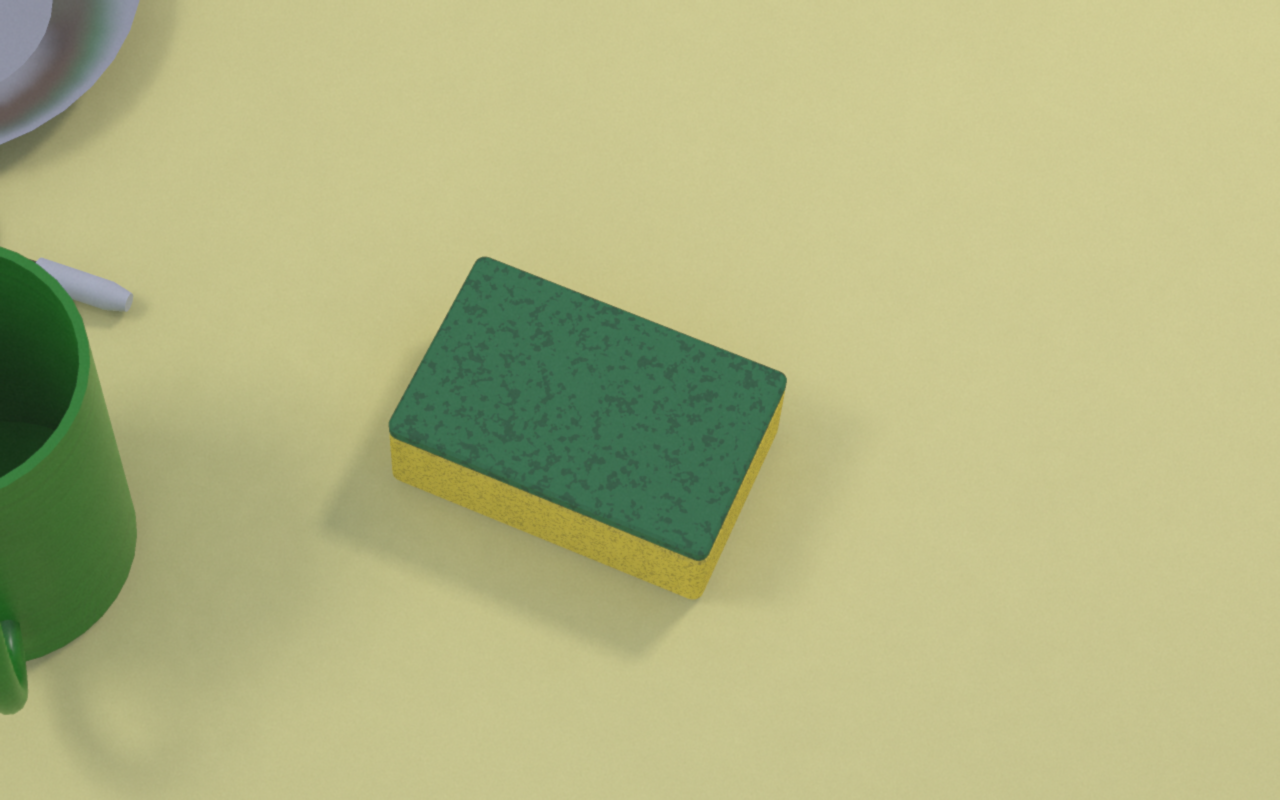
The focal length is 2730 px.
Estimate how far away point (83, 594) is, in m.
0.81
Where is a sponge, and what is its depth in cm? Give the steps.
Position in the image: (587, 426)
Edge pixels: (423, 358), (749, 491)
Apparent span = √((749 − 423)² + (491 − 358)²) = 352 px
Real span ≈ 10.9 cm
Depth = focal length × real span / apparent span = 2730 × 10.9 / 352 = 84.5 cm
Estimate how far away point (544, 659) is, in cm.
83.8
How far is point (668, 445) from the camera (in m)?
0.83
